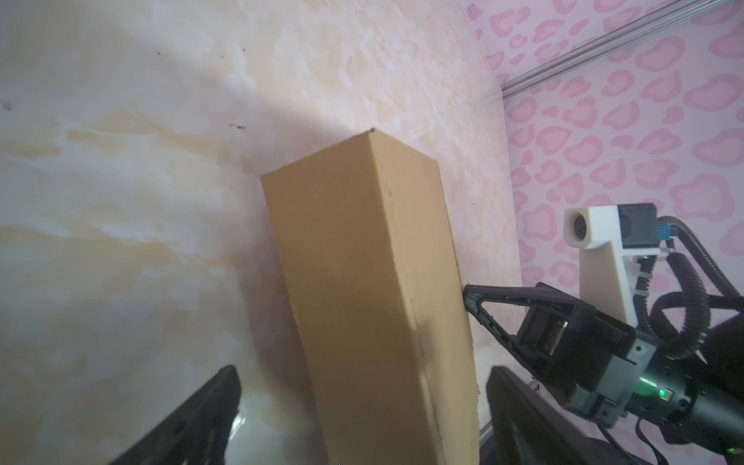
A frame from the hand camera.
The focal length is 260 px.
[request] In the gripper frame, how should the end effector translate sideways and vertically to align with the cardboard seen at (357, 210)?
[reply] 0.2 centimeters to the left, then 5.4 centimeters up
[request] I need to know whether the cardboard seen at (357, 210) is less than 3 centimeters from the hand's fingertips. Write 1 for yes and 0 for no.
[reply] 0
